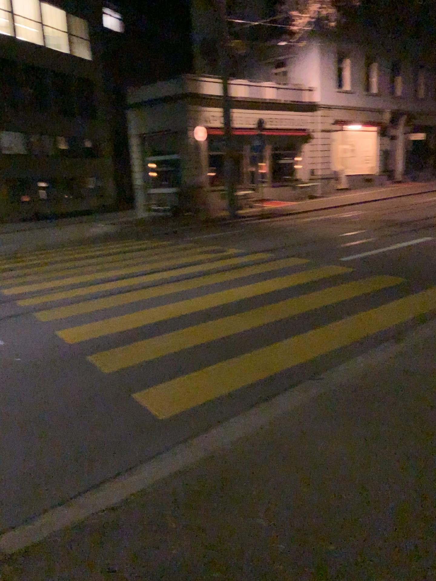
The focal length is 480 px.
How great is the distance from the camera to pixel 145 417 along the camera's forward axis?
369 cm

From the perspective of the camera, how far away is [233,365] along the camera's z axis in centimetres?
453

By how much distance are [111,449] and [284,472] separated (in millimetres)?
1207

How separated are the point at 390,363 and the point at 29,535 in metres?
3.19

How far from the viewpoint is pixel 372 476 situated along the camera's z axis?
8.82 feet

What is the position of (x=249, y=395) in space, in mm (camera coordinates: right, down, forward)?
(270, 913, 3980)

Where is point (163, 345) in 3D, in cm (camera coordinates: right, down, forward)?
(-55, 63, 497)

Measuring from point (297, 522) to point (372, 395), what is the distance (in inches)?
64.4

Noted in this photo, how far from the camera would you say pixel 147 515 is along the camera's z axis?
8.21 feet

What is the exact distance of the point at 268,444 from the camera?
3131 mm

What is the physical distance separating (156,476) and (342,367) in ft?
6.98

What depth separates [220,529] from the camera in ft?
7.66

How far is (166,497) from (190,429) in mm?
845

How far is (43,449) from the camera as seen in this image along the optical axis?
3.32 meters

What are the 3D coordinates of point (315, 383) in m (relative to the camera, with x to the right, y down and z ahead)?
(0.83, 0.84, 4.09)

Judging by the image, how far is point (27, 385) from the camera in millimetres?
4250

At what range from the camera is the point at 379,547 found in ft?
7.02
